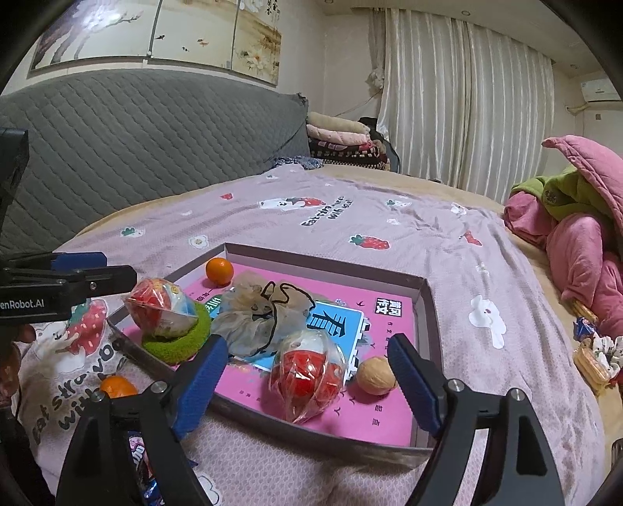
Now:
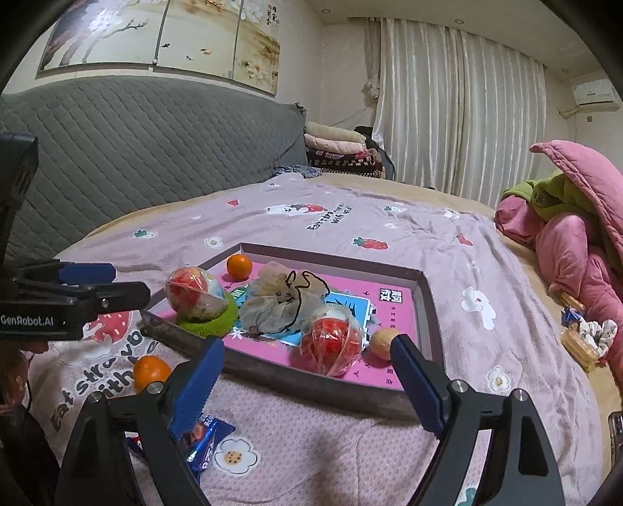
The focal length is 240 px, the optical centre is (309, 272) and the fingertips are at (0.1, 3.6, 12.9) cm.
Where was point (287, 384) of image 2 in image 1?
[254, 421]
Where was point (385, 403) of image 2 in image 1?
[367, 453]
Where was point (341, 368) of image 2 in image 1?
[317, 408]
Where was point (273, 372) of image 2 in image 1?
[237, 408]
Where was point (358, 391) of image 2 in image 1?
[335, 440]
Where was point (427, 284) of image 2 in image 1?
[431, 293]
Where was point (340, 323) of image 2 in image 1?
[315, 358]
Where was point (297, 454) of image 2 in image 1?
[261, 500]
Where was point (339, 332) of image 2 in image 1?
[313, 370]
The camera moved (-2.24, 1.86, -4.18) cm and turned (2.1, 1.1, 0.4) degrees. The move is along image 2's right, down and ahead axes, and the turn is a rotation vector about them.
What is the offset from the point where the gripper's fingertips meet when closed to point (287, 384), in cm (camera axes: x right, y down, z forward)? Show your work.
Match in image 1: (254, 421)
Lens distortion: too large to triangulate
Estimated depth ≈ 17.1 cm
Right of the camera ≈ -1.7 cm
Down from the camera ≈ 8.7 cm
From the fingertips = (right, down, depth) − fingertips = (-1.7, 8.7, 17.1) − (0.1, 3.6, 12.9) = (-1.8, 5.1, 4.2) cm
Would closing now pinch that exact spot? no
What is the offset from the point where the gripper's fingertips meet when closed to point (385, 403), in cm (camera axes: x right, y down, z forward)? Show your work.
Match in image 1: (367, 453)
Lens distortion: too large to triangulate
Estimated depth ≈ 15.0 cm
Right of the camera ≈ 5.5 cm
Down from the camera ≈ 9.6 cm
From the fingertips = (right, down, depth) − fingertips = (5.5, 9.6, 15.0) − (0.1, 3.6, 12.9) = (5.4, 6.0, 2.1) cm
Would closing now pinch that exact spot? no
